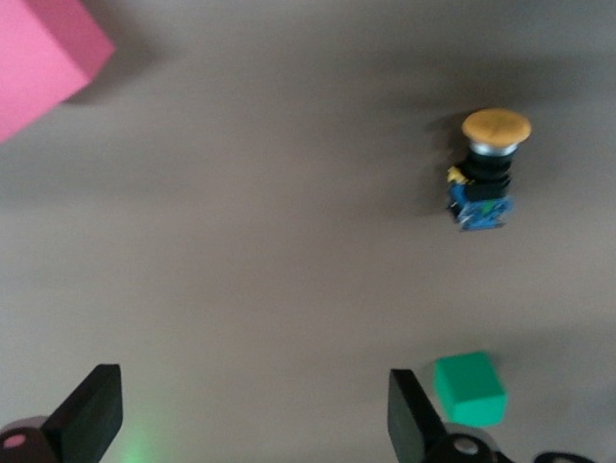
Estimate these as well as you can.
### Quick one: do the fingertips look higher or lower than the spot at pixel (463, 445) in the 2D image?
Higher.

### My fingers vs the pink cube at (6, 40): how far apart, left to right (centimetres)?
Left 11.0 centimetres.

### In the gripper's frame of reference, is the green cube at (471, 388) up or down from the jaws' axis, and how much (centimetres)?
Down 11.6 centimetres.

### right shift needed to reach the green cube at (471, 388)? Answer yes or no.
Yes.

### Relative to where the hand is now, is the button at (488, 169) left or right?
Right.

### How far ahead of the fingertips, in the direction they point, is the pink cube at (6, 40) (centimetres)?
4.2 centimetres.

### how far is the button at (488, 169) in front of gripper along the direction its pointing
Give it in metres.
0.138 metres.

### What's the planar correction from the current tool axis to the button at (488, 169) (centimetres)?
Right 14.3 centimetres, up 8.4 centimetres.

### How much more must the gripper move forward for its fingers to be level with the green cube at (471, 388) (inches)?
9.8 inches.

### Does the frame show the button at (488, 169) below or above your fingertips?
Above.

